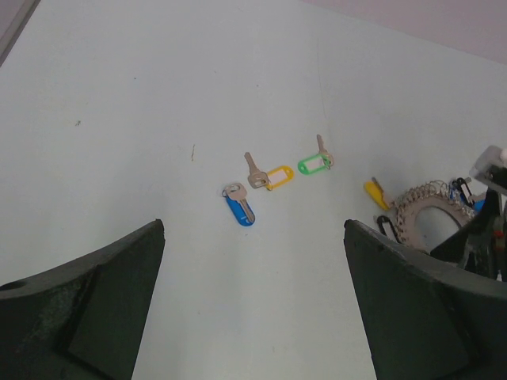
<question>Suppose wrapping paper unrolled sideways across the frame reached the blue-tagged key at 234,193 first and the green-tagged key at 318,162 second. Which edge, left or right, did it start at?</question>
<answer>Left</answer>
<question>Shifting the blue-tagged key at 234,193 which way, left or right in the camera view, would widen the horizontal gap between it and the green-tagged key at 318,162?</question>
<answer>Left</answer>
